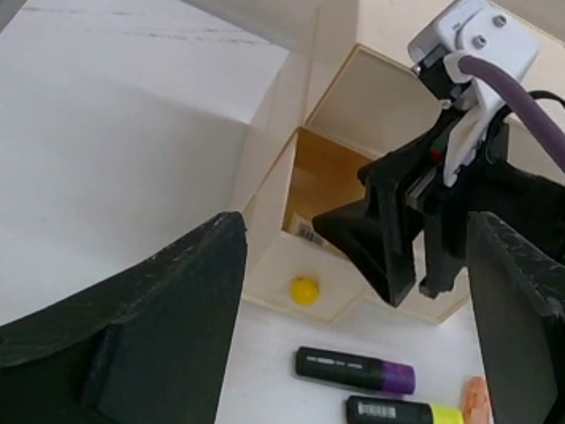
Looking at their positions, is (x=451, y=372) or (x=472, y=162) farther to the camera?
(x=451, y=372)

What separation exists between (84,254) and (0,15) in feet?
0.901

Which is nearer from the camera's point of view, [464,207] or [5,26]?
[464,207]

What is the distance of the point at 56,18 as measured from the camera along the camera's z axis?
2.071 ft

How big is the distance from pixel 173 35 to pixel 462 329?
1.433ft

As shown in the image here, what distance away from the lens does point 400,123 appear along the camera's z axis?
0.417 meters

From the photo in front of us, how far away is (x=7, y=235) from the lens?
0.479 metres

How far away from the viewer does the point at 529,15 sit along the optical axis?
0.716 metres

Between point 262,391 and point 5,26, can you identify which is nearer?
point 262,391

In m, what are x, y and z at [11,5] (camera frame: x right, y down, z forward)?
(-0.260, -0.201, 0.627)

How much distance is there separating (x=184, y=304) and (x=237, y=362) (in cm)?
39.4

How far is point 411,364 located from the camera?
55.6cm

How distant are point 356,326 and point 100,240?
225 mm

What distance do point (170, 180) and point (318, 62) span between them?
18.9cm

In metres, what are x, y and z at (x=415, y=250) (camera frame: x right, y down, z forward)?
(0.072, 0.021, 0.332)

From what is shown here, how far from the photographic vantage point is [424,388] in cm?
54.6

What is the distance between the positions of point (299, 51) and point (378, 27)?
0.146 metres

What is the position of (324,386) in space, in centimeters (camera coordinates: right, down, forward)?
(3.5, 13.8, 50.9)

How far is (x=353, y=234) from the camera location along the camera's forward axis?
357 millimetres

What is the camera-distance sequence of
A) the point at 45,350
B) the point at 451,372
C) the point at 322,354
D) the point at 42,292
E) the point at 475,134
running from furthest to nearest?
the point at 451,372 → the point at 322,354 → the point at 42,292 → the point at 475,134 → the point at 45,350

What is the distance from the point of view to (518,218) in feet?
0.904

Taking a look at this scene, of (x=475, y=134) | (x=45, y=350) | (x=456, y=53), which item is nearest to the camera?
(x=45, y=350)

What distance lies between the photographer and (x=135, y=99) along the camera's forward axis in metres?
0.611
